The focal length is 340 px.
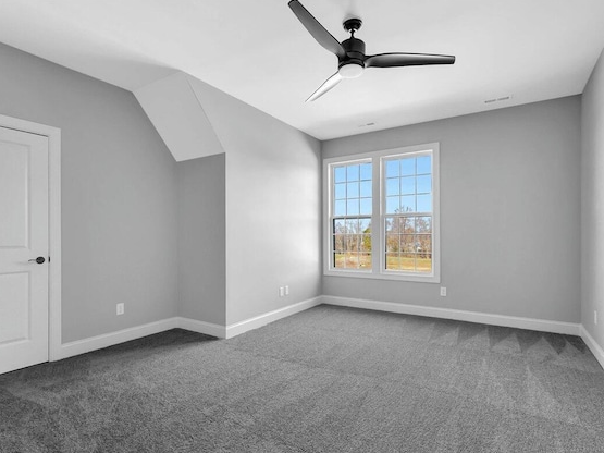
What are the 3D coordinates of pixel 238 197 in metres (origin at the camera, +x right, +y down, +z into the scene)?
(-0.77, -0.35, 4.14)

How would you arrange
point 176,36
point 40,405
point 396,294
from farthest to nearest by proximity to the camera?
1. point 396,294
2. point 176,36
3. point 40,405

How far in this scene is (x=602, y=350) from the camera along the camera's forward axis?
3079 mm

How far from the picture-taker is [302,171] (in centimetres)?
538

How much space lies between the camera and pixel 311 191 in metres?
5.62

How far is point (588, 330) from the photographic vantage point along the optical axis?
11.9ft

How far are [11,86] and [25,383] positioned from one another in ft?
8.23

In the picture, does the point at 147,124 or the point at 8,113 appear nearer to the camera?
the point at 8,113

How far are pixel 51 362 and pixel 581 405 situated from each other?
430cm

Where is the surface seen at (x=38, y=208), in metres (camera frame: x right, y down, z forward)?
(-2.42, -0.16, 3.11)

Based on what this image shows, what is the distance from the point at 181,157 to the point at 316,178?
7.47 ft

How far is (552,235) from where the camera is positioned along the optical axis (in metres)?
4.16

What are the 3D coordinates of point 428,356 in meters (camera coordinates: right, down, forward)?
(1.23, 1.26, 3.33)

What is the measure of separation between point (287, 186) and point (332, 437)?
355 centimetres

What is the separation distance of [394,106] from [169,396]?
3.98 meters

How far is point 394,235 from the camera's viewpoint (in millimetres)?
5298

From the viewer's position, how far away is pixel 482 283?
4.55 meters

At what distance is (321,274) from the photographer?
583cm

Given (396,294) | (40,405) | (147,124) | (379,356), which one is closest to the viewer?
(40,405)

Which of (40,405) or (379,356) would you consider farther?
(379,356)

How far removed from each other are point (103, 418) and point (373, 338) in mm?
2715

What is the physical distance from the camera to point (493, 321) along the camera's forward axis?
4451 mm

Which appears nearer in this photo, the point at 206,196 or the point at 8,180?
the point at 8,180
